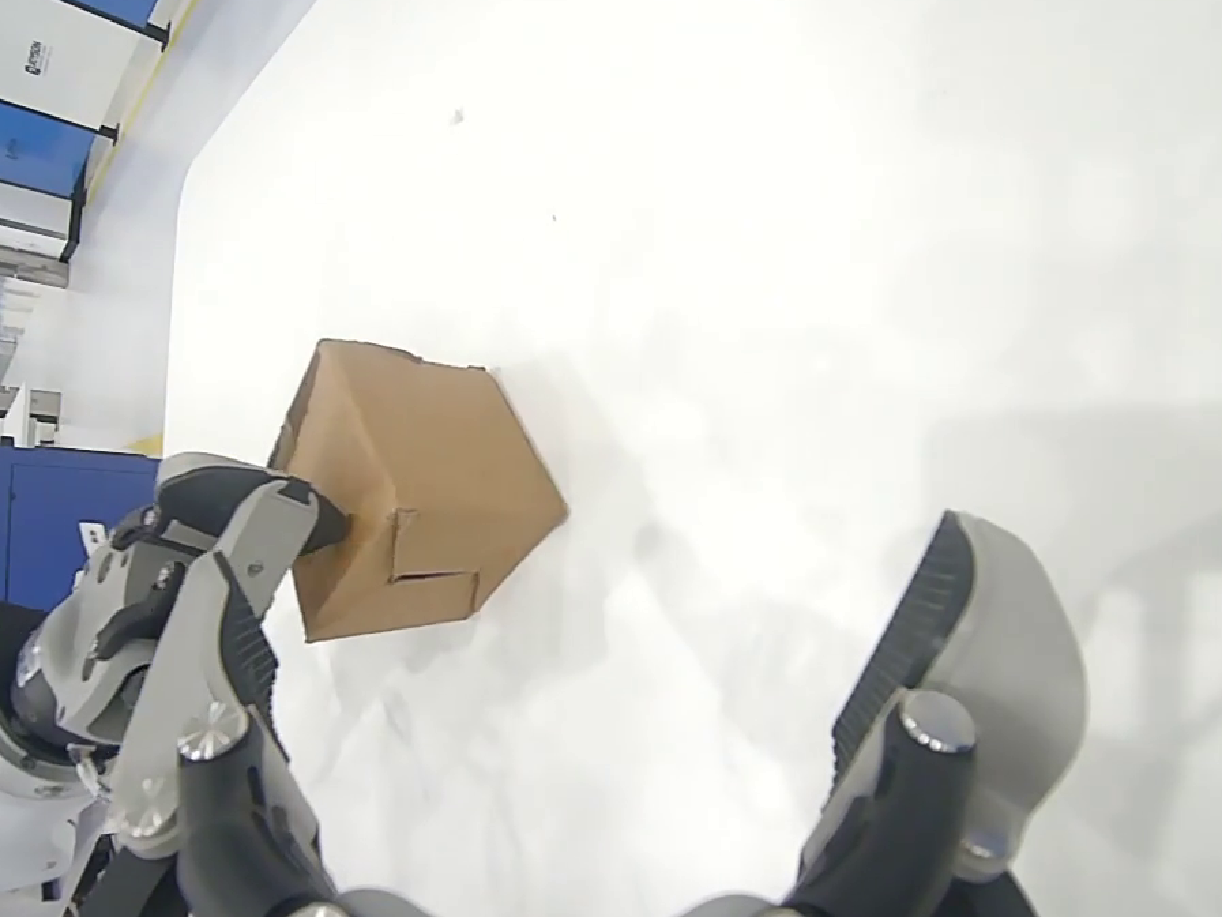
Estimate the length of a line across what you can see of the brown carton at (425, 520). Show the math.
Physical size ≈ 11.4 cm
Edge pixels: (388, 347), (447, 622)
Size in pixels = √((447 - 388)² + (622 - 347)²) = 281 px
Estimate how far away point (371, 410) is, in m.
0.230
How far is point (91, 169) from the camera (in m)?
4.283
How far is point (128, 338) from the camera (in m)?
3.477
